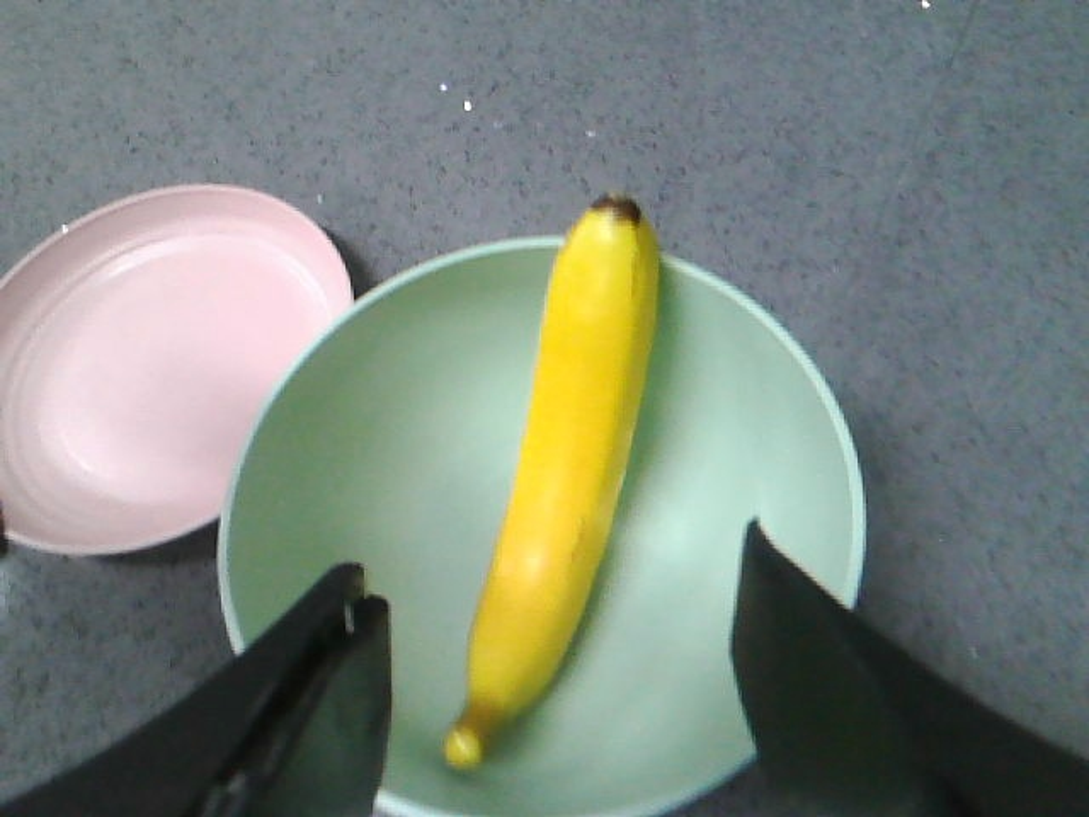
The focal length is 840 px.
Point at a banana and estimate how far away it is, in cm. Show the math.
Position in the image: (603, 285)
Opposite edges: (508, 722), (627, 198)
Size in the image = sqrt((627 - 508)**2 + (722 - 198)**2) = 537 px
Actual size ~ 17.2 cm
Depth = focal length * actual size / size in the image = 840 * 17.2 / 537 = 26.9 cm
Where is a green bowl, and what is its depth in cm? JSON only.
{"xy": [380, 460], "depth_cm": 32.8}
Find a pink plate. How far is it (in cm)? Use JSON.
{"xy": [157, 315], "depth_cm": 42.8}
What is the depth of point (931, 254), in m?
0.392
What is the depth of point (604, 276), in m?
0.268
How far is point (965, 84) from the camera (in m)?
0.436
